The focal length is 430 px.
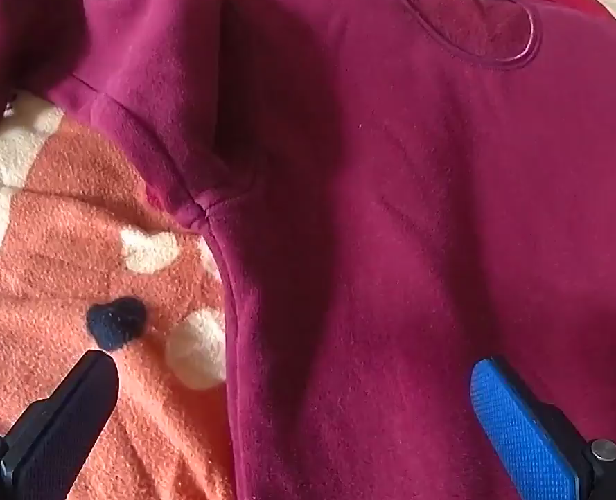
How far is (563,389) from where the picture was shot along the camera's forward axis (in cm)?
14.9

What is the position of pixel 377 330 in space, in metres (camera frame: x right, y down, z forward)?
(0.028, 0.032, 0.166)

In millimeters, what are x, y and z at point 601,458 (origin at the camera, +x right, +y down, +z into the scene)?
(59, 42, 63)

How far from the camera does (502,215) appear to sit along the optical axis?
0.641ft

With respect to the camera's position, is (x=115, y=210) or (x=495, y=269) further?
(x=115, y=210)

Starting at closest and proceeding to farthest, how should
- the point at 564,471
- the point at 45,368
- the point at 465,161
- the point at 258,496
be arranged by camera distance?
the point at 564,471 → the point at 258,496 → the point at 45,368 → the point at 465,161

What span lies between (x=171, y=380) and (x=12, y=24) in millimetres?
252

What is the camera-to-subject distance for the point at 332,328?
6.62 inches

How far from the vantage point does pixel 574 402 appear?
145 mm

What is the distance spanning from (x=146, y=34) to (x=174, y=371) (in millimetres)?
161

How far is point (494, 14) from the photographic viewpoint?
24.2 centimetres

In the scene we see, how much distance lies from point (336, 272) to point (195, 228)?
62mm

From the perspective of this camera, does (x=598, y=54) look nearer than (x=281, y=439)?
No

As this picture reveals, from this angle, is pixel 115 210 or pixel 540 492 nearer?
pixel 540 492

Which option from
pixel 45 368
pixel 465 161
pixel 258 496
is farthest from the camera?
pixel 465 161

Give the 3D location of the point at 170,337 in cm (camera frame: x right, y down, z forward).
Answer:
(-5.8, 3.7, 17.2)

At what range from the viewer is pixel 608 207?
18.9cm

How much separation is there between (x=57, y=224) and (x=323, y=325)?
0.15 meters

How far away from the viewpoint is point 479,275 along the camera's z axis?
17.9cm

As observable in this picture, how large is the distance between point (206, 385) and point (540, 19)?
311 millimetres

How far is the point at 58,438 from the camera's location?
0.240 feet

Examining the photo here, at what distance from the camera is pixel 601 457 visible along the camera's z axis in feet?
0.21

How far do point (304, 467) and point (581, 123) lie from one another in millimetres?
240
